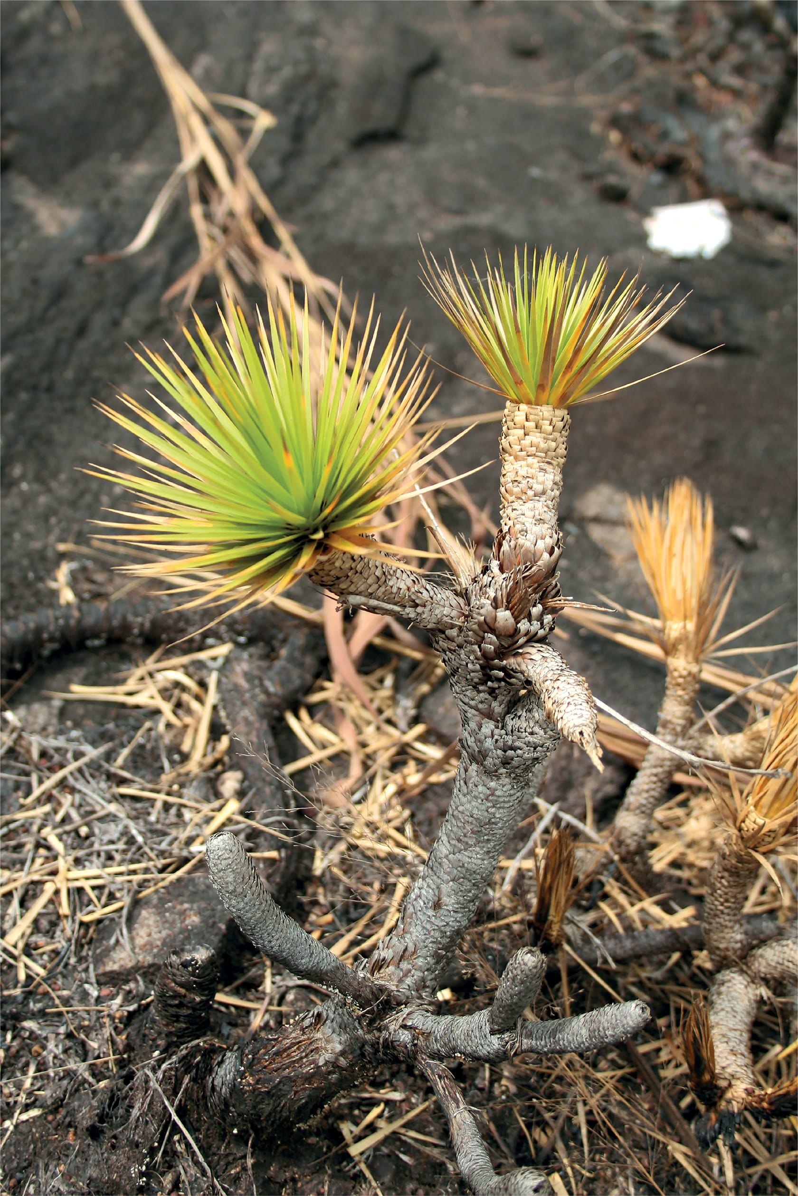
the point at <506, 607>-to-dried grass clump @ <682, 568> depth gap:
20cm
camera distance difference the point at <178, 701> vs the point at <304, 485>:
40cm
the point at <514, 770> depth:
71cm
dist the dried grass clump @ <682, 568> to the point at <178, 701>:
42cm
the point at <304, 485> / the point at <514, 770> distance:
22cm
